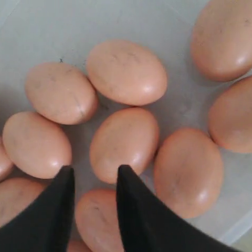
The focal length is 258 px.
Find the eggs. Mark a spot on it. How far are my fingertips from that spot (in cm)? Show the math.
Where the fingertips would meet: at (94, 183), depth ≈ 12.0 cm
Eggs: at (125, 71), depth ≈ 16.3 cm
Ahead = object depth - fingertip depth = 16.3 - 12.0 = 4.3 cm
Right of the fingertips ≈ 1.9 cm
Down from the fingertips ≈ -6.0 cm
Distance = √(ahead² + right² + down²) = √(4.3² + 1.9² + (-6.0)²) = 7.6 cm
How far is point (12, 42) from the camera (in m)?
0.23
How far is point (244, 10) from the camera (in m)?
0.15
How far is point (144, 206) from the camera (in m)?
0.08
